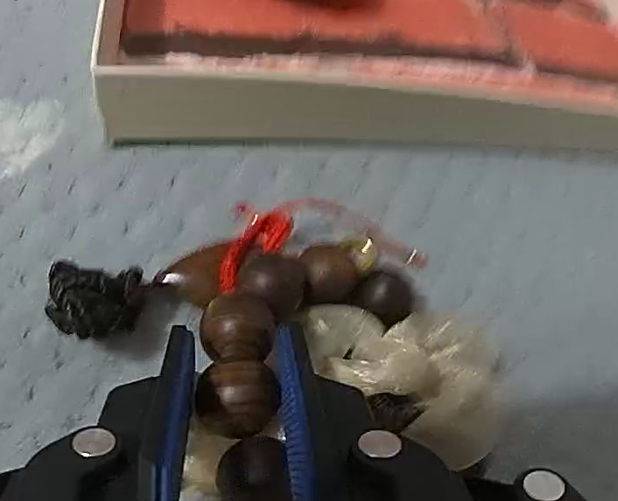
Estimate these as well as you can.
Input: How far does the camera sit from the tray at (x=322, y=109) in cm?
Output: 18.4 centimetres
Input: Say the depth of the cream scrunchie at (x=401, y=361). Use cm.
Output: 13.2 centimetres
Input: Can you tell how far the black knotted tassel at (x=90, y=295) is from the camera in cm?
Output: 13.3 centimetres
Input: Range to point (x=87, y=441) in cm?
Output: 7.4 centimetres
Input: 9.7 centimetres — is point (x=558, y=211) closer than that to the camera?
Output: No
